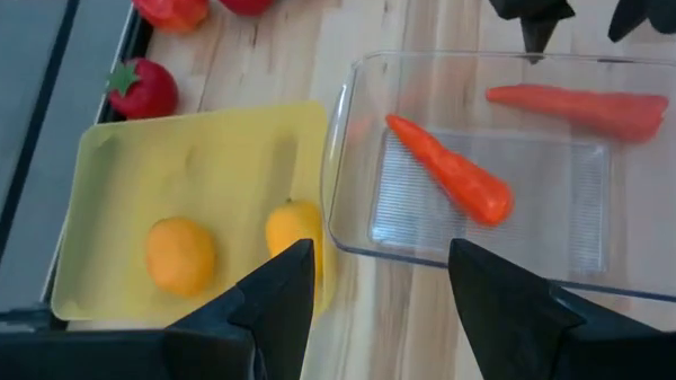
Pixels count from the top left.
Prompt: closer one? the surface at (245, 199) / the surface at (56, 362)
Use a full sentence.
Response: Weighing the surface at (245, 199) against the surface at (56, 362) for camera distance, the nearer is the surface at (56, 362).

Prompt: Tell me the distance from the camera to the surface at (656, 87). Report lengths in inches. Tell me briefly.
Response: The surface at (656, 87) is at a depth of 12.8 inches.

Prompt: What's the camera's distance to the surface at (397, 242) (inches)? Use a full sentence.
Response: Measured from the camera, the surface at (397, 242) is 13.5 inches away.

